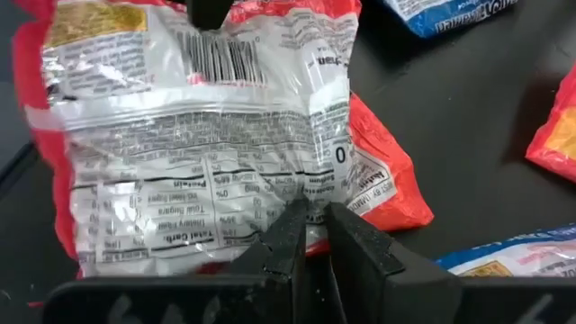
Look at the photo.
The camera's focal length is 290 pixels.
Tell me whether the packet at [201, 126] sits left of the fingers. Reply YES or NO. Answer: YES
